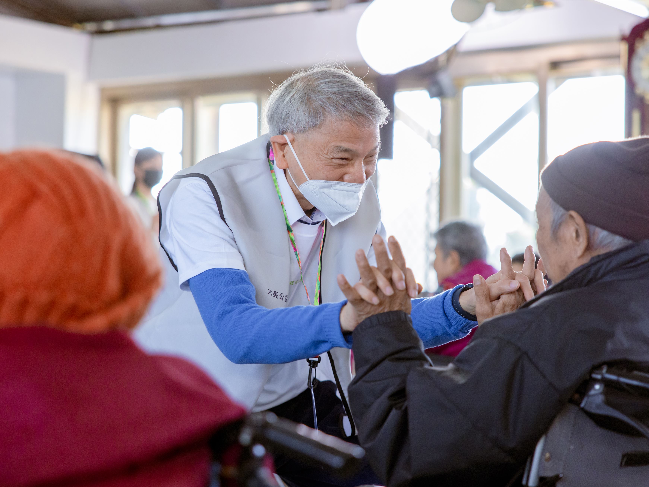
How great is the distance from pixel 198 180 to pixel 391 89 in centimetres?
208

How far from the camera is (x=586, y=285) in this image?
4.06 feet

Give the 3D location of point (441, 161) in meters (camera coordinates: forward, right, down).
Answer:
(5.43, 0.93, -0.66)

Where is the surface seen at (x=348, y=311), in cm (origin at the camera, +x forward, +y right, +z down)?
(132, 5, 13)

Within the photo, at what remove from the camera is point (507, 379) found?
113 centimetres

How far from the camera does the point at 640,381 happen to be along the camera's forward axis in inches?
41.4

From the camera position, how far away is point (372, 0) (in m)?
4.34

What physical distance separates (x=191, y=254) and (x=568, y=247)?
0.83m

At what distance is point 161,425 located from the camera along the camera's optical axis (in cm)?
69

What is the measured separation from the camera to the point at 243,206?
68.6 inches

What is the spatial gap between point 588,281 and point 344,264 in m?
0.79

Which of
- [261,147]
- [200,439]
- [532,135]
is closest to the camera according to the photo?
[200,439]

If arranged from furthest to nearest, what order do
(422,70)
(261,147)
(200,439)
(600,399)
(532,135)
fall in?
(532,135) → (422,70) → (261,147) → (600,399) → (200,439)

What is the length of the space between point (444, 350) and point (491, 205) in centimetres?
260

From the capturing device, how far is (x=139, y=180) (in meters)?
5.00

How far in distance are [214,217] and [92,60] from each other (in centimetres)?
531

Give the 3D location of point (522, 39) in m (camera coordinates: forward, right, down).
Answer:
(5.07, 1.48, -1.52)

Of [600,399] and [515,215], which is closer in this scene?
[600,399]

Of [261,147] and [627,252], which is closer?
[627,252]

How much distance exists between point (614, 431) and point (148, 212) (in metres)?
4.10

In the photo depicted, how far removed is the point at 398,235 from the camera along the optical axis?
216 inches

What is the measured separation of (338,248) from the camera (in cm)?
192

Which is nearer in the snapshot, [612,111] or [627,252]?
[627,252]
